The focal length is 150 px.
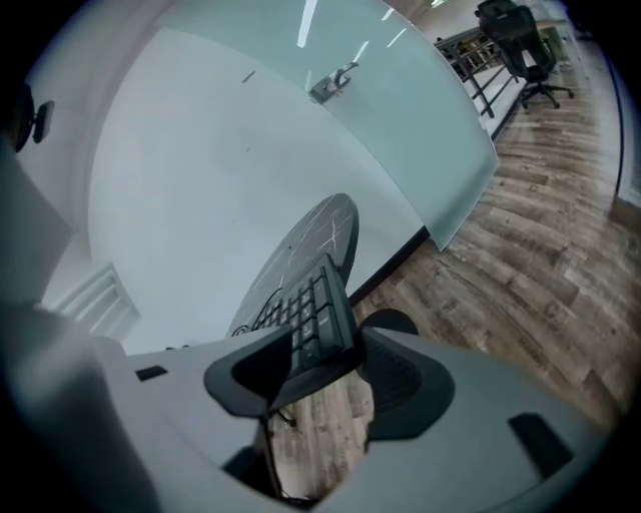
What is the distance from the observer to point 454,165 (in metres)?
0.607

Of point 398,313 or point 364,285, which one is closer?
point 398,313

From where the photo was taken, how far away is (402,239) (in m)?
0.892

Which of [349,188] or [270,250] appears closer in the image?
[349,188]

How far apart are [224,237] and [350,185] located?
2.489 ft

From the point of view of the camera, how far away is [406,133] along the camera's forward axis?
0.520 m

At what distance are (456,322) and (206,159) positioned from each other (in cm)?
146.6

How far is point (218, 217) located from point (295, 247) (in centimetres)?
63.0

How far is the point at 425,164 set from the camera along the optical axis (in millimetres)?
586

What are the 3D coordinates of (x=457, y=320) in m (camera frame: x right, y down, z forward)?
(0.621, 0.303, 0.537)

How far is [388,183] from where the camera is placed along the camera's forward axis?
74.5 centimetres

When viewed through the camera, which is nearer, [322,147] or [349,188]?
[322,147]

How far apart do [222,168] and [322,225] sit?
2.328ft

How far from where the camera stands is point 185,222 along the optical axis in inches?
28.36

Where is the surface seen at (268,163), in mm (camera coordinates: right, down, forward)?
(-267, -446, 652)

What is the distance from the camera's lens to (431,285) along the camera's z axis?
2.454 feet

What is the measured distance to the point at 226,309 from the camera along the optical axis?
1.028 m

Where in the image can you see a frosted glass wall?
[381,130]
